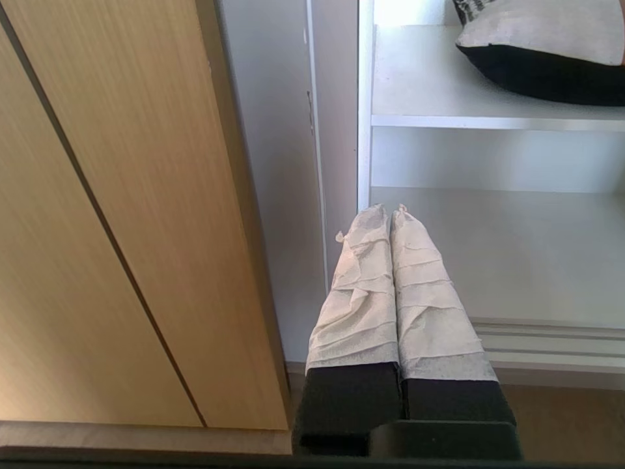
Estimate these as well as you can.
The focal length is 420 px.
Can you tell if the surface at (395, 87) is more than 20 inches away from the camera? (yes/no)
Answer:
Yes
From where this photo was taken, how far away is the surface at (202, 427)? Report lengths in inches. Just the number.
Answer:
32.7
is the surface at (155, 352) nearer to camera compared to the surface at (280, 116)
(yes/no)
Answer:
No
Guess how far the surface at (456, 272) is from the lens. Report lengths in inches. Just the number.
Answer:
37.6
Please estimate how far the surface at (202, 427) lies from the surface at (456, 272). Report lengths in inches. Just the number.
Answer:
24.6
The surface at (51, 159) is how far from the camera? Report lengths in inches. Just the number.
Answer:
18.1
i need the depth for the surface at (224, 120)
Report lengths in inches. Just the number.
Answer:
16.5
